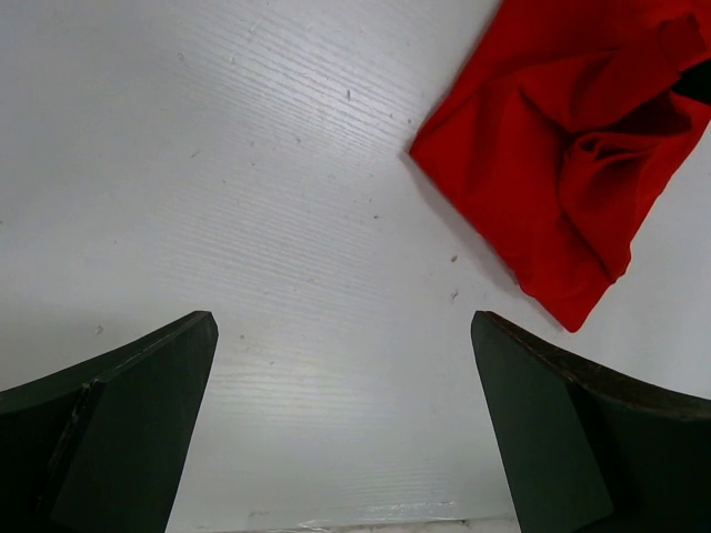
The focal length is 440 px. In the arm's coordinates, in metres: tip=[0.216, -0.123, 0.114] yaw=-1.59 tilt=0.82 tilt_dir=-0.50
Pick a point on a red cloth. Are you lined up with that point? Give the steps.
Red cloth: at (557, 139)
Where the gripper would land if lowered straight down: (262, 270)
Offset right in the image ≈ 0.201 m
Offset up in the image ≈ 0.078 m
Image right, in the arm's axes = (cos(yaw), sin(yaw)) = (cos(-1.59), sin(-1.59)) = (-0.019, -1.000)
Image up, in the arm's axes = (-sin(yaw), cos(yaw)) = (1.000, -0.019)
Move = offset right * image right + offset up * image up = 0.201 * (-0.019, -1.000) + 0.078 * (1.000, -0.019) = (0.074, -0.202) m
Goal = tip + move = (0.216, -0.123) + (0.074, -0.202) = (0.290, -0.325) m
Distance to move = sqrt(0.074^2 + (-0.202)^2) = 0.215 m
Lined up (within 0.02 m)? 0.215 >= 0.02, so no
